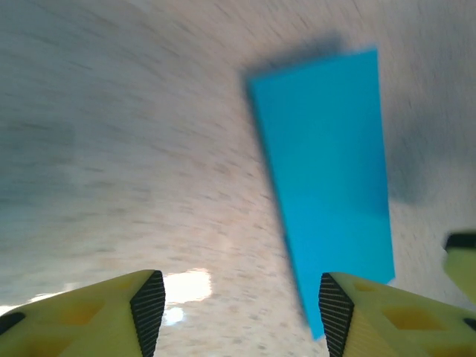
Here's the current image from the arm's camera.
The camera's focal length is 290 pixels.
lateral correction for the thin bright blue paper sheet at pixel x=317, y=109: right
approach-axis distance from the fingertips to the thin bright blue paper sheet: 0.122 m
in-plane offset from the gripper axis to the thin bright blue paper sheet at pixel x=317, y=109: right by 0.049 m and up by 0.027 m
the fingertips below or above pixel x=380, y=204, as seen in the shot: below
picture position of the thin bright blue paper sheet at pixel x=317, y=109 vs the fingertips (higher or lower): higher
